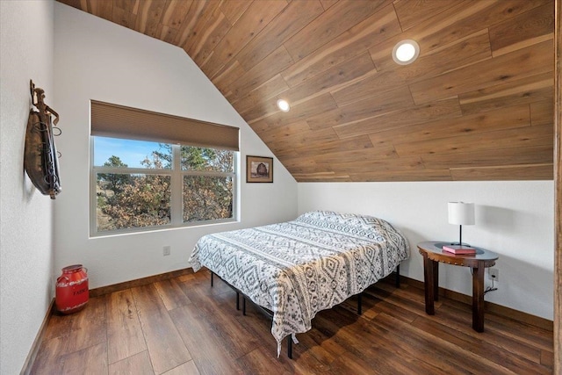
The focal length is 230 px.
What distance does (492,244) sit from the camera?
231 cm

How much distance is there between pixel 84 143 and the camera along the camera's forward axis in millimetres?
2520

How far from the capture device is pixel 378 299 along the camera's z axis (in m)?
2.56

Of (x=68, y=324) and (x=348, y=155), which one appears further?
(x=348, y=155)

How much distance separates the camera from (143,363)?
5.36 ft

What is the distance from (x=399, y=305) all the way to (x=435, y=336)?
20.3 inches

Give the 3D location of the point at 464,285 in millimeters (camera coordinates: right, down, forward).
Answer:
(1934, 1039, 2467)

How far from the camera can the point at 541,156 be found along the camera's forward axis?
1865 mm

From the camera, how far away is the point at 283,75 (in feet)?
8.41

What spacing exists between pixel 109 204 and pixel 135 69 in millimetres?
1648

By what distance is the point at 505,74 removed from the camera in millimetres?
1570

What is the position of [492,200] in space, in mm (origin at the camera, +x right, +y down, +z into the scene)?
(2083, 130, 2303)

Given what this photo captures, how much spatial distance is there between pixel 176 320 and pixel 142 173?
1.80 m

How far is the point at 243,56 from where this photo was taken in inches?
104

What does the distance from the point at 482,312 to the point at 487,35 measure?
82.5 inches

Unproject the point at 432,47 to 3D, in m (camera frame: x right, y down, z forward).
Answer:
(1.08, -1.00, 1.67)

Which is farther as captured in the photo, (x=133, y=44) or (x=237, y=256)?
(x=133, y=44)

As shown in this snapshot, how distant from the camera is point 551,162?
1861 millimetres

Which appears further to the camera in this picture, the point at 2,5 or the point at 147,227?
the point at 147,227

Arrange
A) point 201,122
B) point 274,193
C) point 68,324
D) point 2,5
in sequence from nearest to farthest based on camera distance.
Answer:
point 2,5 → point 68,324 → point 201,122 → point 274,193

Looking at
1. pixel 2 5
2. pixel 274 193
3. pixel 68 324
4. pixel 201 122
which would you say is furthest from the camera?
pixel 274 193

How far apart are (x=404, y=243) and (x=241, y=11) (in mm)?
3051

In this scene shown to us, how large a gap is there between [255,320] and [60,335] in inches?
62.3
